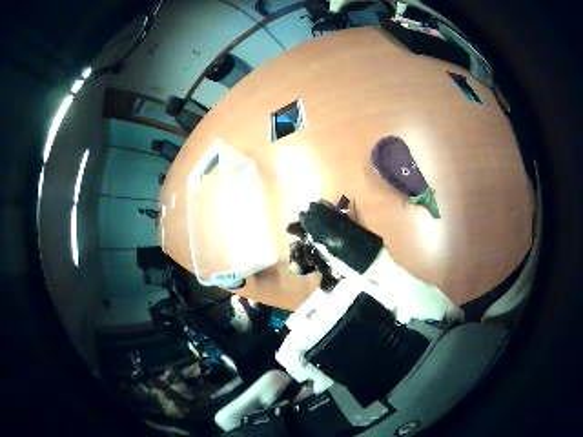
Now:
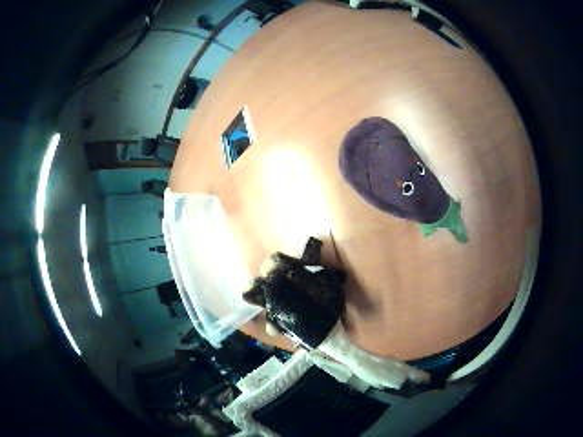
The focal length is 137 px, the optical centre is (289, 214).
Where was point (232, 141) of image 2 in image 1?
[277, 122]
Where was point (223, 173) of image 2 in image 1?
[265, 145]
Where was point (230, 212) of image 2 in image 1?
[265, 175]
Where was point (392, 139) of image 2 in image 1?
[402, 148]
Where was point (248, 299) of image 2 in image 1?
[294, 228]
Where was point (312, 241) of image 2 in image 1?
[343, 197]
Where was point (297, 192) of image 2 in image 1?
[334, 169]
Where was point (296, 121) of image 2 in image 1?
[342, 123]
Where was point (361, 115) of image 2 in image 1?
[386, 133]
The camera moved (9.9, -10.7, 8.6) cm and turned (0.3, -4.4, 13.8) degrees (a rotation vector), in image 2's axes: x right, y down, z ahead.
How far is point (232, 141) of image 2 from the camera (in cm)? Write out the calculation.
Same point in image 1: (277, 122)
Lens distortion: too large to triangulate
Depth by eye ≈ 39.0 cm
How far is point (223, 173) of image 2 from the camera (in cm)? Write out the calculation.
Same point in image 1: (265, 145)
Lens distortion: too large to triangulate
Depth by eye ≈ 41.8 cm
